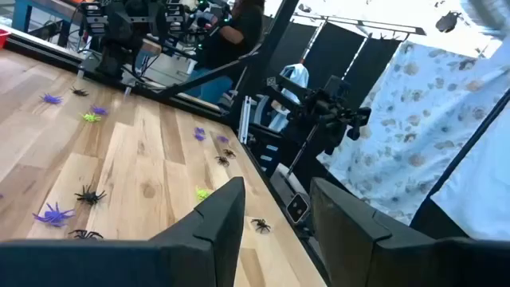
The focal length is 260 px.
Question: If the gripper must move toward the purple spider located at x=53, y=218, should it shift right or left in the camera image?
Answer: Left

Question: Moving sideways, through which edge could the black spider located at x=88, y=195 leave the frame after the shorter trip: left or right?
Answer: Left

